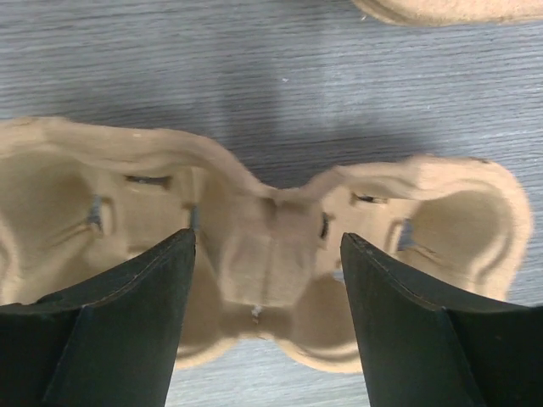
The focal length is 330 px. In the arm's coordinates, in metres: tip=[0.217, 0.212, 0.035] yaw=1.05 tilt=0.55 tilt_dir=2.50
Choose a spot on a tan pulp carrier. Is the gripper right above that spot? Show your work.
Tan pulp carrier: pixel (271, 213)
Spot straight below the gripper: (266, 243)
Error right in the image ~ 0.001 m
Error up in the image ~ 0.021 m
Image right, in the arm's axes = (cos(yaw), sin(yaw)) = (cos(1.05), sin(1.05)) = (0.498, 0.867)
Image up, in the arm's axes = (-sin(yaw), cos(yaw)) = (-0.867, 0.498)
Move = error right * image right + error up * image up = 0.001 * (0.498, 0.867) + 0.021 * (-0.867, 0.498) = (-0.018, 0.011) m
Goal = tip + move = (0.217, 0.212) + (-0.018, 0.011) = (0.199, 0.223) m
Distance to move = sqrt((-0.018)**2 + 0.011**2) = 0.021 m
Lined up (within 0.02 m)? 0.021 >= 0.02, so no
